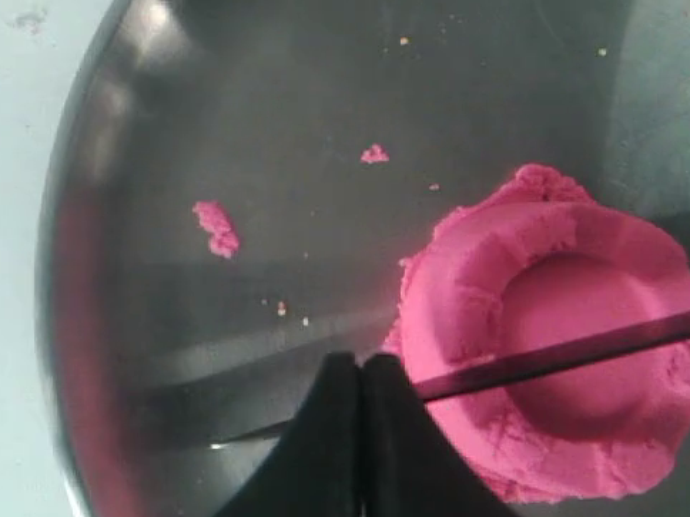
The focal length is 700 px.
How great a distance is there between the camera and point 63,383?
0.151 m

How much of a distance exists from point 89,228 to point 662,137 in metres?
0.146

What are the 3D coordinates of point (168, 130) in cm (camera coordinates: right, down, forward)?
(-4.2, -3.0, 16.6)

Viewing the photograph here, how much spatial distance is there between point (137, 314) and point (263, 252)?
3.2cm

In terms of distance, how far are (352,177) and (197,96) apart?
4.3 cm

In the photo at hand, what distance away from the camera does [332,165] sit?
0.570ft

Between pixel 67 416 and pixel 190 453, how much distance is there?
0.093 feet

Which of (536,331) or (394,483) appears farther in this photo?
(536,331)

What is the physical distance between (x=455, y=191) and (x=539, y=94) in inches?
1.38

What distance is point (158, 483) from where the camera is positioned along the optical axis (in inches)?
6.25

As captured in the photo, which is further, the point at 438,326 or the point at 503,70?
the point at 503,70

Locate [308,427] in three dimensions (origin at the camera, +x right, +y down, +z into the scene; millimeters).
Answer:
(-5, 22, 92)

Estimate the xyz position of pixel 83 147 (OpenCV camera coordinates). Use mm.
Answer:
(-57, -24, 153)

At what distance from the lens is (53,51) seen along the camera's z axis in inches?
6.67

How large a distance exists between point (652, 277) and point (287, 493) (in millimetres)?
107

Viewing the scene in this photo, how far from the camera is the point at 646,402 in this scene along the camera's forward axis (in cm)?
15.1

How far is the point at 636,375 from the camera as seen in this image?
15.2 centimetres

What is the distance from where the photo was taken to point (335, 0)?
17.6 centimetres

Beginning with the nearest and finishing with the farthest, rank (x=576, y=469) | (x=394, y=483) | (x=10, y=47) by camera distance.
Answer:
(x=394, y=483), (x=576, y=469), (x=10, y=47)

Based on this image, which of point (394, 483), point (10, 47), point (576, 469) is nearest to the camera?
point (394, 483)

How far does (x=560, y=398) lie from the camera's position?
150mm

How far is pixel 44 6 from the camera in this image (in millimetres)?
170

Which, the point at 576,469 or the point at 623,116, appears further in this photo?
the point at 623,116
